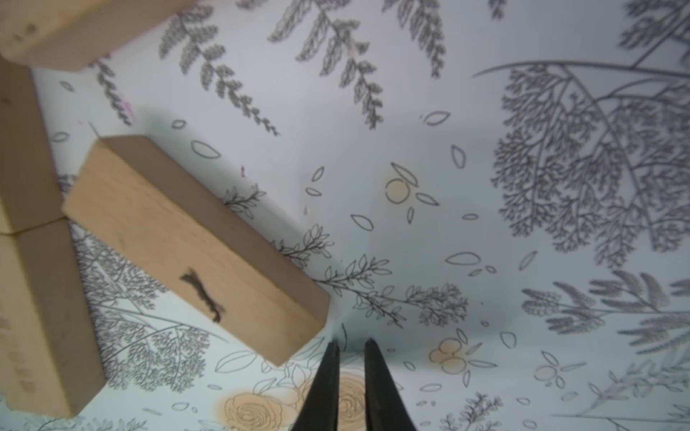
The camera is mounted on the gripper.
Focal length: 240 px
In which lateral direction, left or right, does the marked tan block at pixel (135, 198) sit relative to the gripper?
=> From what I can see, left.
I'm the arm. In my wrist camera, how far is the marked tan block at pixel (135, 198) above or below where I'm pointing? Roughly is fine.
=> Estimate: 6 cm up.
